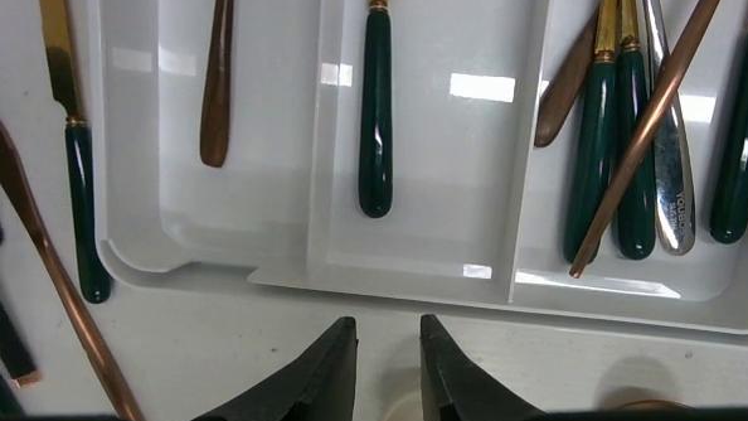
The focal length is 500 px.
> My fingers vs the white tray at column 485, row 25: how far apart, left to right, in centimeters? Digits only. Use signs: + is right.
3.8
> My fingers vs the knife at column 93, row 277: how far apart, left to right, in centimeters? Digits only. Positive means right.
-14.1
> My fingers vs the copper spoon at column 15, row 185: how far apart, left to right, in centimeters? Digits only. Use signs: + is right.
-17.8
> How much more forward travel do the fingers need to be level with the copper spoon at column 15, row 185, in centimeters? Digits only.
9.7
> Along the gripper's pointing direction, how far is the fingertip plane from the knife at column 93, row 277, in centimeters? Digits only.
6.3
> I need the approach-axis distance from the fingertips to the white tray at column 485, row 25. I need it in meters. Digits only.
0.122
